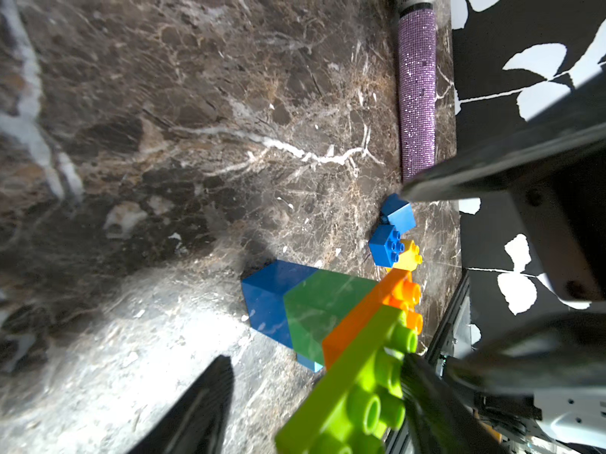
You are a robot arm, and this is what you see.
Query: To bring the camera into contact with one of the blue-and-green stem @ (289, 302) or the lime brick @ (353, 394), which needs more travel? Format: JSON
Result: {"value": "the blue-and-green stem"}
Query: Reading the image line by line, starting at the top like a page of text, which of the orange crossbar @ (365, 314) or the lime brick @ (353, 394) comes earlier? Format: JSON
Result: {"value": "the orange crossbar"}
